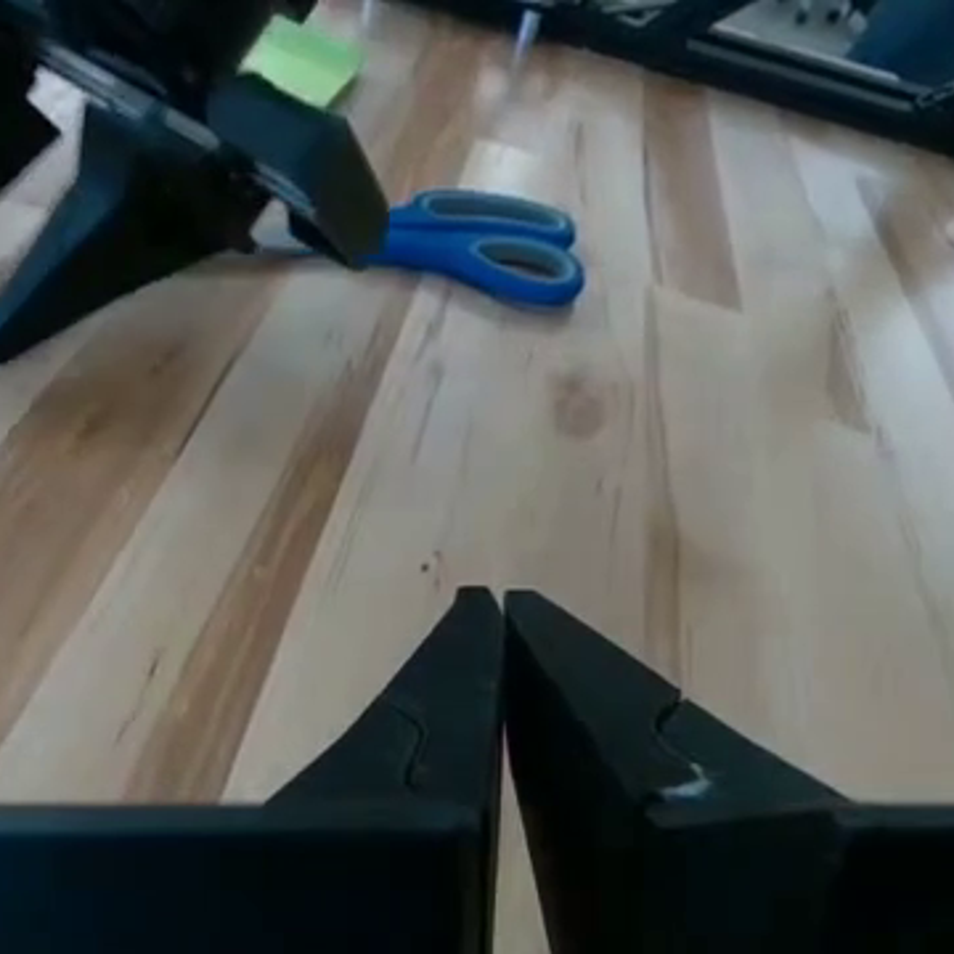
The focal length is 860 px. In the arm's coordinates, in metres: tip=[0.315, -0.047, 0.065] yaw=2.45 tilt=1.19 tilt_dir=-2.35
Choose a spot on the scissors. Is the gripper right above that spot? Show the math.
Scissors: at (488, 239)
Where the gripper would land: (398, 898)
Gap right in the picture ≈ 0.023 m
Gap up in the picture ≈ 0.244 m
Picture right, in the arm's axes = (cos(yaw), sin(yaw)) = (cos(2.45), sin(2.45)) = (-0.770, 0.638)
Picture up, in the arm's axes = (-sin(yaw), cos(yaw)) = (-0.638, -0.770)
Move = gap right × picture right + gap up × picture up = 0.023 × (-0.770, 0.638) + 0.244 × (-0.638, -0.770) = (-0.173, -0.173) m
Target = tip + move = (0.315, -0.047) + (-0.173, -0.173) = (0.142, -0.220) m
Distance to move = √((-0.173)² + (-0.173)²) = 0.245 m
Lined up (within 0.02 m)? 0.245 ≥ 0.02, so no
